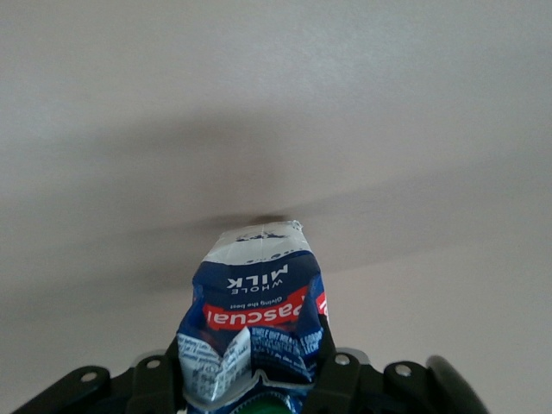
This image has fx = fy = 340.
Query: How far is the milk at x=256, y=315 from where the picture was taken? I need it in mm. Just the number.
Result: 115
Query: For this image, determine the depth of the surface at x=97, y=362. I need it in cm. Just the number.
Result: 37.9
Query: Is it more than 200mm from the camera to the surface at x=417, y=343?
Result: yes
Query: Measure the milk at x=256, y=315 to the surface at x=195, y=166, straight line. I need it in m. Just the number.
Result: 0.225
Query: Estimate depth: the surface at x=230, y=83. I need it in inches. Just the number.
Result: 11.5
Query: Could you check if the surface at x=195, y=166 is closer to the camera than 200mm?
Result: no
